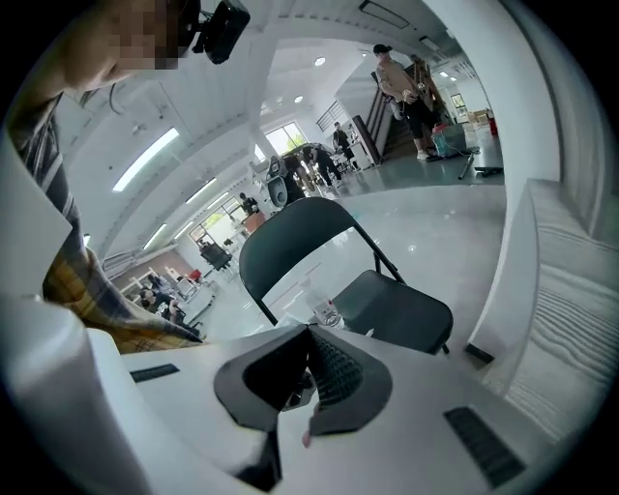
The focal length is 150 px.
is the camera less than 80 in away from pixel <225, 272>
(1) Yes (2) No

(2)

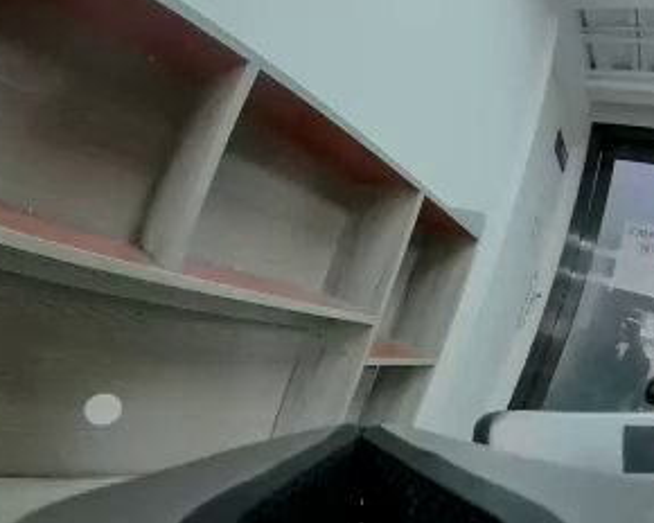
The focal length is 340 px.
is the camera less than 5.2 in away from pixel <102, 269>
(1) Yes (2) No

(2)

